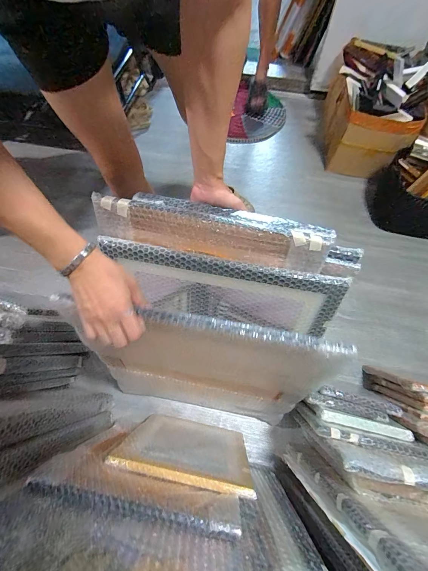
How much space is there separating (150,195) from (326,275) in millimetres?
363

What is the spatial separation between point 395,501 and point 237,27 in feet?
2.553

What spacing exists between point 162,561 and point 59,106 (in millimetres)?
697

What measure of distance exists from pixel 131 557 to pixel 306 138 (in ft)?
5.315

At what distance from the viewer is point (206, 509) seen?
41.0 centimetres

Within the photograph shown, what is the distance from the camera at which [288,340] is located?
1.310 ft

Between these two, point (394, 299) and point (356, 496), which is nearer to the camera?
point (356, 496)

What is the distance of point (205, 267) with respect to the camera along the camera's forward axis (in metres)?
0.494

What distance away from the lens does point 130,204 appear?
0.472m

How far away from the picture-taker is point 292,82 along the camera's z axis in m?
1.580

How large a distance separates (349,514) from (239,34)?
696 mm

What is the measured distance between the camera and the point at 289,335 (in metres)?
0.405

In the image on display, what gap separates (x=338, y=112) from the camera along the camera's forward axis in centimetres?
118.9

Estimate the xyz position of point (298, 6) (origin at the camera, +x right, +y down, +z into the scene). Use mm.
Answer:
(464, -1527, 1487)

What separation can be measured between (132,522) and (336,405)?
468 millimetres

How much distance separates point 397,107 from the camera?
102.0 centimetres

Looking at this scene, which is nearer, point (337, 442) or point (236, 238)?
point (236, 238)

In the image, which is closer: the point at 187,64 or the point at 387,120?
the point at 187,64

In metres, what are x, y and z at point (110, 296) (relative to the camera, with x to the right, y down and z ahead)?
(-0.138, 0.014, 0.361)

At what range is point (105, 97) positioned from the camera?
0.506m

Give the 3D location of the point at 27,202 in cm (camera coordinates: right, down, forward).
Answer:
(-22.8, -10.1, 33.1)

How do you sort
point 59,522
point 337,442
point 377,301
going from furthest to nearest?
point 377,301, point 337,442, point 59,522

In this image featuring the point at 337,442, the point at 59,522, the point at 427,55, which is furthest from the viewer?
the point at 427,55
